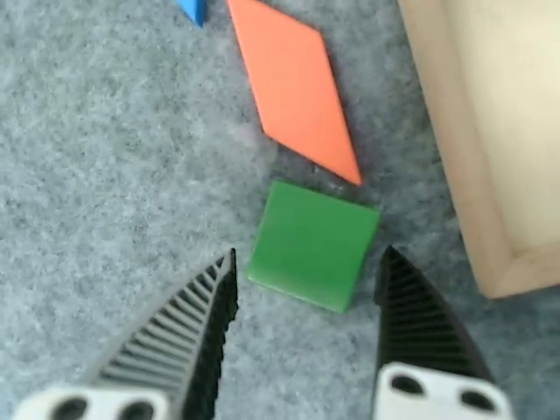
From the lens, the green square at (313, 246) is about 12.6 cm away.
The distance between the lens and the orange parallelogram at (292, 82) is 12.3 cm.
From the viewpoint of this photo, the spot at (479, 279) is 12.1 cm away.
